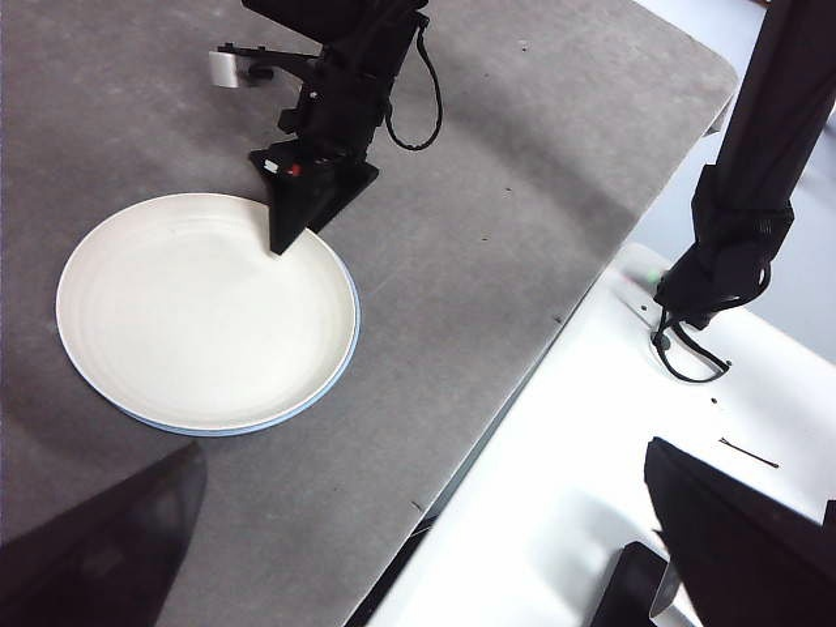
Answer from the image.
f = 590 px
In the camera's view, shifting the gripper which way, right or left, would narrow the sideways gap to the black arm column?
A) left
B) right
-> B) right
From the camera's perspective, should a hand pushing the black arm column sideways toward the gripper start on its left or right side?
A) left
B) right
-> B) right
